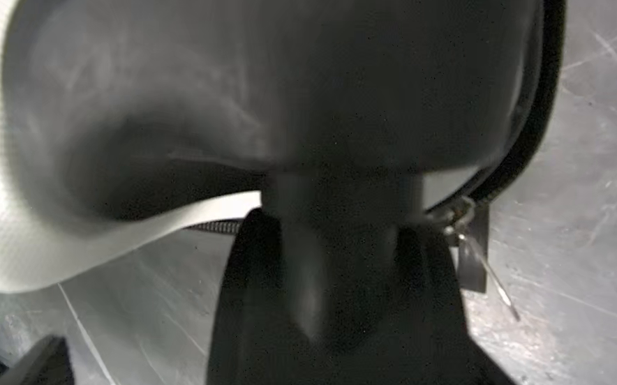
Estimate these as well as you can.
Could you check which is nearer to the camera, the spot at pixel (584, 224) or the spot at pixel (14, 188)?
Answer:
spot at pixel (14, 188)
How far apart are the spot at pixel (11, 40) and the spot at pixel (53, 365) in real space, point to point? Use millimeters. Digits only.
Answer:
59
The spot at pixel (467, 273) farther than the spot at pixel (11, 40) by? Use millimeters. Digits only.
Answer:
222
I'd like the distance from the camera to the spot at pixel (32, 186). Use millimeters. Digits only.
Answer:
73
How far is the spot at pixel (40, 247) from me, looking through this camera? Use millimeters. Digits only.
Answer:
77
